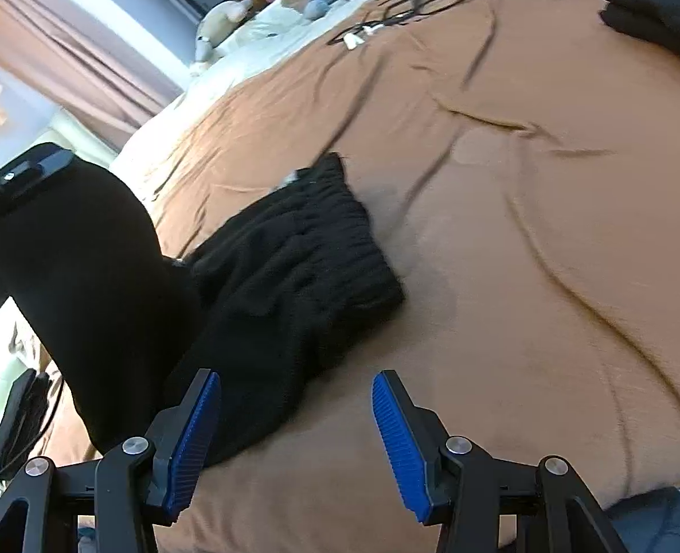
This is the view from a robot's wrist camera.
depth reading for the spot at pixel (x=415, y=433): 3.2 inches.
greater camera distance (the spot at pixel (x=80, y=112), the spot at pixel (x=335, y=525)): The spot at pixel (x=80, y=112).
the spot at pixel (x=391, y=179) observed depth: 11.3 inches.
